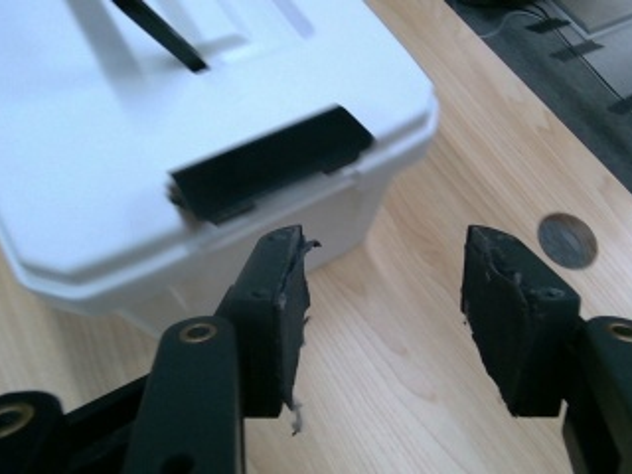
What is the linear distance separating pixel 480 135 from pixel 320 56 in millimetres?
220

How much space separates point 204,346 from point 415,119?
14.5 centimetres

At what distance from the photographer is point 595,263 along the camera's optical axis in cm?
30.9

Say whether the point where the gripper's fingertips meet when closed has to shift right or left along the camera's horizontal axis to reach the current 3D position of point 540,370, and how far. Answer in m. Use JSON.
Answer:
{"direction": "right", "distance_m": 0.020}

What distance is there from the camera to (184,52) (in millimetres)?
174

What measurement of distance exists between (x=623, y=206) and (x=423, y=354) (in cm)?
21.8

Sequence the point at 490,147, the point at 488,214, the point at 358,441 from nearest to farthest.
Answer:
the point at 358,441 < the point at 488,214 < the point at 490,147

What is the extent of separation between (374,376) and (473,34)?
34.5 cm

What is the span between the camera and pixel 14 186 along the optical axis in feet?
0.496

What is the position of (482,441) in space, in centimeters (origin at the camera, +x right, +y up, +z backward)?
(10.2, -12.5, -25.3)

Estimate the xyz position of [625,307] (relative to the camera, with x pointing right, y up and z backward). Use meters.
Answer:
(0.227, -0.051, -0.295)

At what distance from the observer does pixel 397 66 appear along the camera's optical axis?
7.39 inches

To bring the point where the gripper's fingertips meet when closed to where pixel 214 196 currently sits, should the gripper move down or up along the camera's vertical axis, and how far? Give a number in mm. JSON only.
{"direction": "up", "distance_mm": 20}

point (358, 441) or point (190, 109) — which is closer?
point (190, 109)

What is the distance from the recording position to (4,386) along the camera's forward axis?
0.259 metres

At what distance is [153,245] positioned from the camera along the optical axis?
0.492 ft

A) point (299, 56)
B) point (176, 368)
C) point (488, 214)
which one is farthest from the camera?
point (488, 214)

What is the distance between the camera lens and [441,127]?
0.359 meters

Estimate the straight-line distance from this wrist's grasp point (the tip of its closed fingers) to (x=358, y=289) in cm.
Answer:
18.4

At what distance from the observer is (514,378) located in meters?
0.073

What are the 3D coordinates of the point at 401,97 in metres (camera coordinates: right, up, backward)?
(0.037, 0.059, -0.180)

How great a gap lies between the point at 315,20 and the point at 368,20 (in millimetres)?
25

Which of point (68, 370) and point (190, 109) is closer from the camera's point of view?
point (190, 109)

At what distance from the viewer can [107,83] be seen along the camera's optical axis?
0.173 meters

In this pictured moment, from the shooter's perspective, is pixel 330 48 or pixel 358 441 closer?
pixel 330 48

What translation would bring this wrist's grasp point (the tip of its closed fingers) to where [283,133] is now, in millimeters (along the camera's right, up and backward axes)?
(-30, 44, -47)
